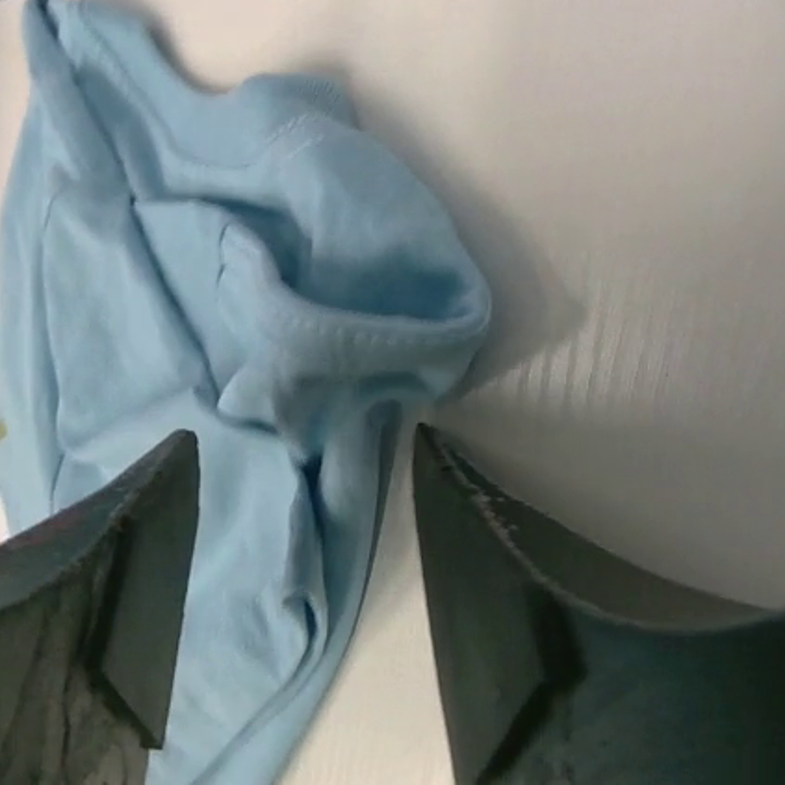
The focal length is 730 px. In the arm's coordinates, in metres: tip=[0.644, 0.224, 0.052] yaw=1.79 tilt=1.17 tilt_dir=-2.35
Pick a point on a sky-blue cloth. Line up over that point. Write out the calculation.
Sky-blue cloth: at (229, 270)
Going straight down, the gripper lands at: (308, 444)
Offset right in the image ≈ -0.024 m
Offset up in the image ≈ 0.037 m
Image right, in the arm's axes = (cos(yaw), sin(yaw)) = (cos(1.79), sin(1.79)) = (-0.217, 0.976)
Image up, in the arm's axes = (-sin(yaw), cos(yaw)) = (-0.976, -0.217)
Move = offset right · image right + offset up · image up = -0.024 · (-0.217, 0.976) + 0.037 · (-0.976, -0.217) = (-0.031, -0.031) m
Goal = tip + move = (0.644, 0.224) + (-0.031, -0.031) = (0.613, 0.193) m
Length of the move = √((-0.031)² + (-0.031)²) = 0.044 m
Lined up before moving (within 0.02 m)? 0.044 ≥ 0.02, so no
